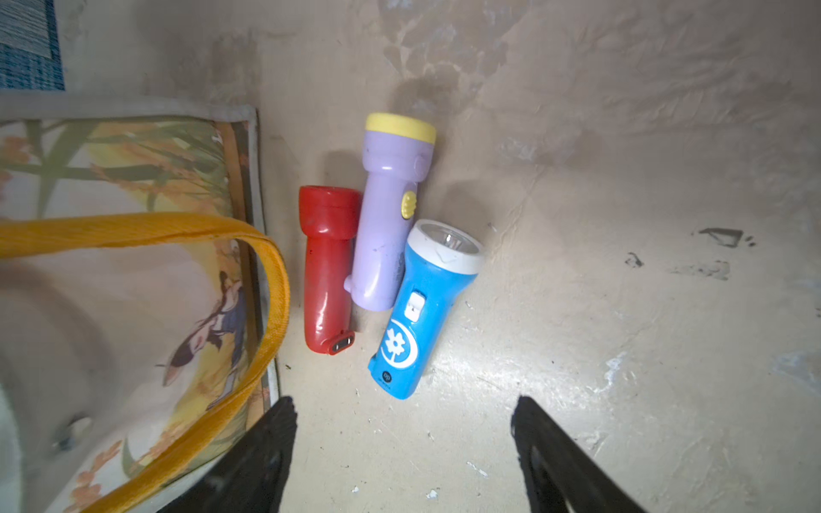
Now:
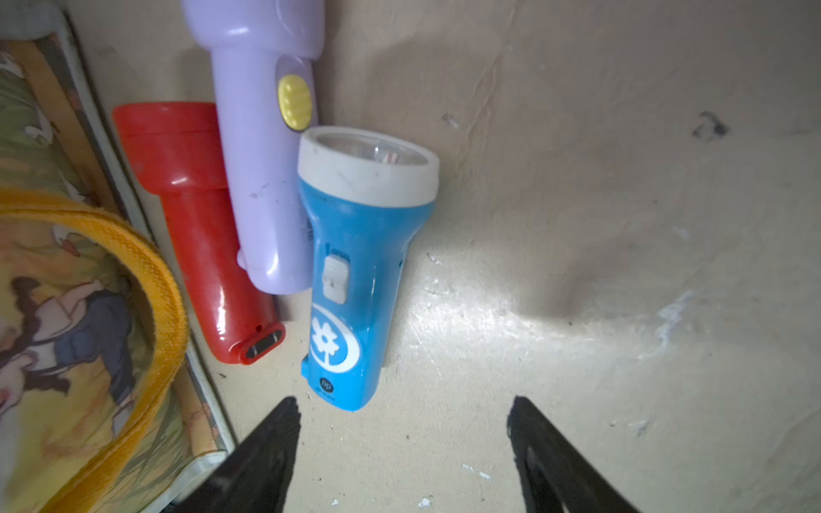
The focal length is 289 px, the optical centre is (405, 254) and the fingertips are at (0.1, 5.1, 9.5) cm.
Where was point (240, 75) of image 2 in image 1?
[384, 188]
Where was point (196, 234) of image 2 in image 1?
[324, 263]
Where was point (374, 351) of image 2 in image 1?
[424, 359]
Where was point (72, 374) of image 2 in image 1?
[224, 338]
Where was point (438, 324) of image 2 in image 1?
[465, 349]
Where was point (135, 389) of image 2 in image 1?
[240, 360]
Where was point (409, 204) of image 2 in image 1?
[466, 272]
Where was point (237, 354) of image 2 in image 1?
[326, 346]
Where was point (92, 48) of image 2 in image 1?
[267, 134]
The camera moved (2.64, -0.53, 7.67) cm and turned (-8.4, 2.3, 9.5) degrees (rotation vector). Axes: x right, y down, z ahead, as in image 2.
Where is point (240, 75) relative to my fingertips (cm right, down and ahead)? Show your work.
In image 1: (384, 188)
Lens distortion: small
Without the rotation = (384, 188) rotated by (8.4, -2.3, -9.5) degrees = (356, 147)
Shift in x = 356 − 240 = 116 px
Pixels from centre = 356 − 405 = -49 px
Depth = (focal length × move right − pixels from centre × move ahead) / shift = (289 × 2.64 − (-49) × 7.67) / 116 = (762.96 − (-375.83)) / 116 = 1138.79 / 116 = 9.8 cm
Right of the camera ≈ -5.6 cm
Down from the camera ≈ -5.7 cm
Offset = (right, down, depth) − fingertips = (-5.6, -5.7, 9.8) − (0.1, 5.1, 9.5) = (-5.7, -10.8, 0.3) cm
Between the fingers? no
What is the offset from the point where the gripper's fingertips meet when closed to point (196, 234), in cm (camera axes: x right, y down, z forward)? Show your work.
In image 1: (324, 263)
Lens distortion: small
Without the rotation = (324, 263) rotated by (8.4, -2.3, -9.5) degrees = (310, 235)
Shift in x = 310 − 196 = 114 px
Pixels from centre = 310 − 405 = -95 px
Depth = (focal length × move right − pixels from centre × move ahead) / shift = (289 × 2.64 − (-95) × 7.67) / 114 = (762.96 − (-728.65)) / 114 = 1491.61 / 114 = 13.1 cm
Right of the camera = (x − centre x) × depth / focal length = (196 − 405) × 13.1 / 289 = -9.5 cm
Down from the camera = (y − centre y) × depth / focal length = (234 − 254) × 13.1 / 289 = -0.9 cm
Offset = (right, down, depth) − fingertips = (-9.5, -0.9, 13.1) − (0.1, 5.1, 9.5) = (-9.6, -6.0, 3.6) cm
Between the fingers? no
